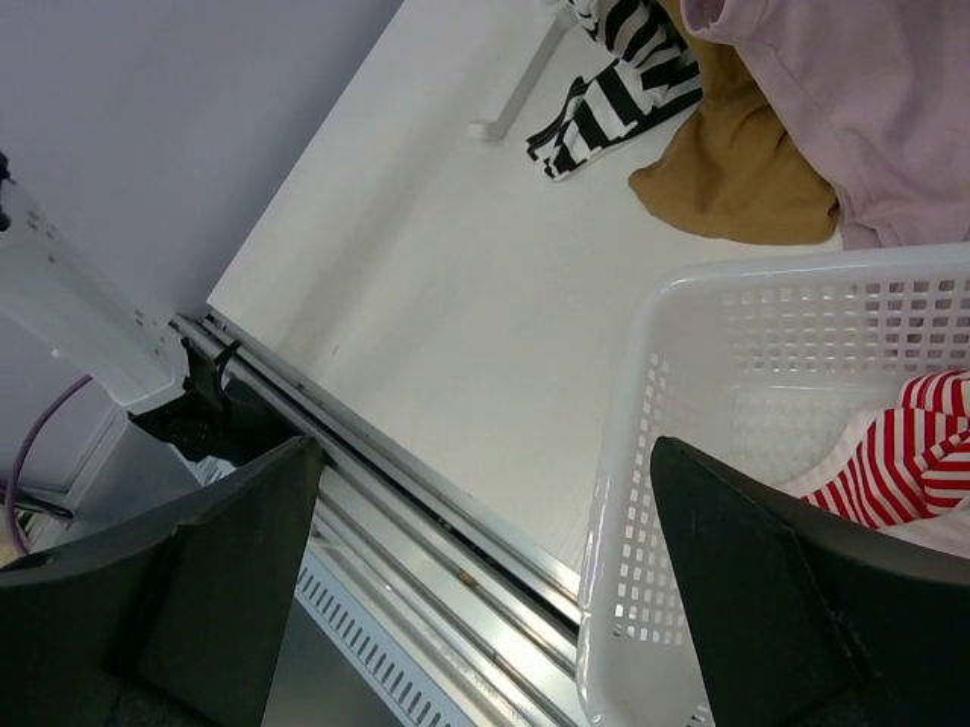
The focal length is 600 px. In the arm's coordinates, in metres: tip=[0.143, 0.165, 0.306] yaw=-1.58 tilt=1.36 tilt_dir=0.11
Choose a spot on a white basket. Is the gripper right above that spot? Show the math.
White basket: pixel (752, 359)
Going straight down, the gripper lands at: (715, 575)
Gap right in the image ~ 0.051 m
Gap up in the image ~ 0.129 m
Image right, in the arm's axes = (cos(yaw), sin(yaw)) = (cos(-1.58), sin(-1.58)) = (-0.009, -1.000)
Image up, in the arm's axes = (-sin(yaw), cos(yaw)) = (1.000, -0.009)
Move = gap right * image right + gap up * image up = 0.051 * (-0.009, -1.000) + 0.129 * (1.000, -0.009) = (0.129, -0.052) m
New position = tip + move = (0.143, 0.165) + (0.129, -0.052) = (0.272, 0.113) m
Length of the move = sqrt(0.129**2 + (-0.052)**2) = 0.139 m
Lined up (within 0.02 m)? 0.139 >= 0.02, so no
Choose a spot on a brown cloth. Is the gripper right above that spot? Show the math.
Brown cloth: pixel (732, 177)
Going straight down, the gripper lands at: (715, 575)
Gap right in the image ~ 0.066 m
Gap up in the image ~ 0.279 m
Image right, in the arm's axes = (cos(yaw), sin(yaw)) = (cos(-1.58), sin(-1.58)) = (-0.009, -1.000)
Image up, in the arm's axes = (-sin(yaw), cos(yaw)) = (1.000, -0.009)
Move = gap right * image right + gap up * image up = 0.066 * (-0.009, -1.000) + 0.279 * (1.000, -0.009) = (0.278, -0.069) m
New position = tip + move = (0.143, 0.165) + (0.278, -0.069) = (0.421, 0.096) m
Length of the move = sqrt(0.278**2 + (-0.069)**2) = 0.286 m
Lined up (within 0.02 m)? 0.286 >= 0.02, so no
